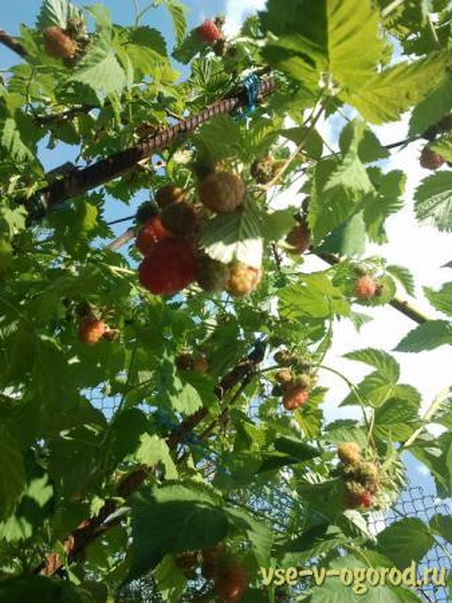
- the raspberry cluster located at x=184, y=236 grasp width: 2.0 in
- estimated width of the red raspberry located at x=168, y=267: 0.8 in
